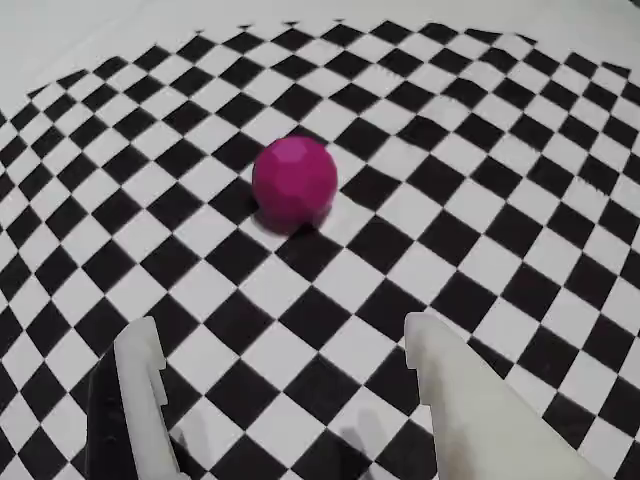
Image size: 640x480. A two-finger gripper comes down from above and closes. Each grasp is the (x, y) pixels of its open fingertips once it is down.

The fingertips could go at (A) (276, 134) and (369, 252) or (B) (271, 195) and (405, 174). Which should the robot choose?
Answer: A

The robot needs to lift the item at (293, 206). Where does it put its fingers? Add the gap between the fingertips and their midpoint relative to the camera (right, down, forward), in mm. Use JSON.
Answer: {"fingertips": [[228, 208], [366, 191]], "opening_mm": 56, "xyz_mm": [-25, -14, 218]}

